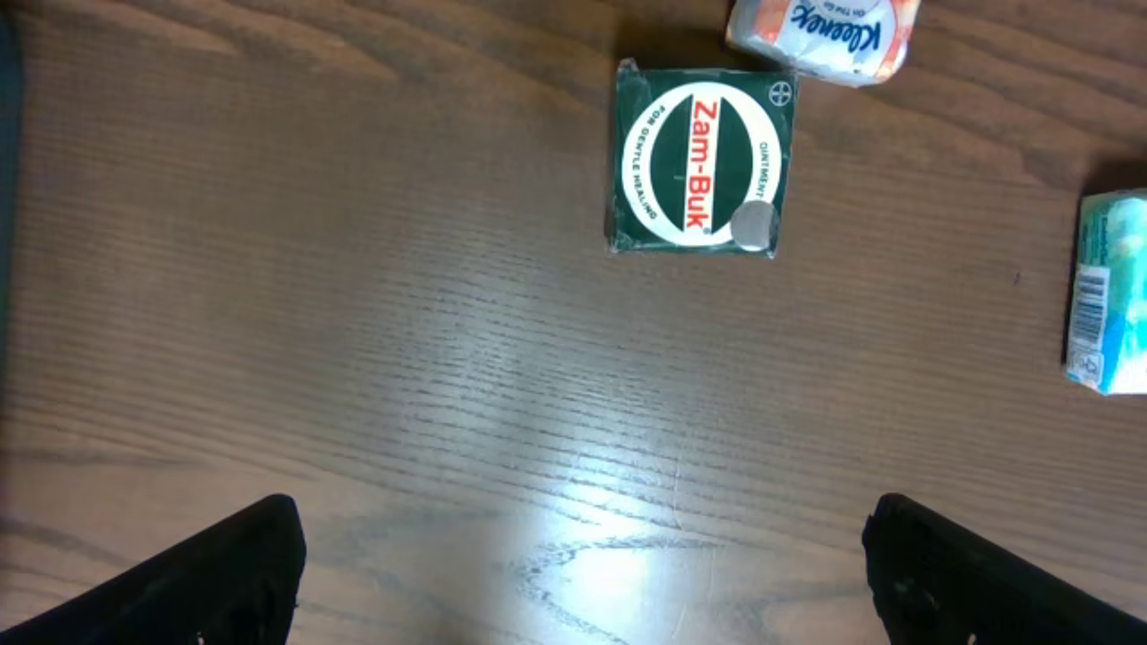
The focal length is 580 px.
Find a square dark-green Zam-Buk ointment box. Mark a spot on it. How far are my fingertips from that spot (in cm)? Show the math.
Where the fingertips would meet: pixel (571, 530), depth ≈ 9.5 cm
Square dark-green Zam-Buk ointment box: pixel (703, 137), depth ≈ 19.9 cm
Forward = object depth − fingertip depth = 19.9 − 9.5 = 10.4 cm
Right of the fingertips ≈ 4.4 cm
Down from the fingertips ≈ -9.8 cm
Total distance = √(forward² + right² + down²) = √(10.4² + 4.4² + (-9.8)²) = 15.0 cm
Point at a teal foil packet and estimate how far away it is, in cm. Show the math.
Pixel: (1108, 303)
Edge pixels: (1106, 194), (1106, 393)
Size in the image = 393 − 194 = 199 px
Real size ≈ 7.6 cm
Depth = focal length × real size / size in the image = 580 × 7.6 / 199 = 22.2 cm
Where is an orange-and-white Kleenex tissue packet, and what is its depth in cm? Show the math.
Pixel: (837, 38)
Edge pixels: (732, 43), (907, 43)
Size in the image = 907 − 732 = 175 px
Real size ≈ 5.5 cm
Depth = focal length × real size / size in the image = 580 × 5.5 / 175 = 18.2 cm
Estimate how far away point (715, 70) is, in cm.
19.3
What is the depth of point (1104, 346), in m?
0.220
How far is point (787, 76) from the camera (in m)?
0.192
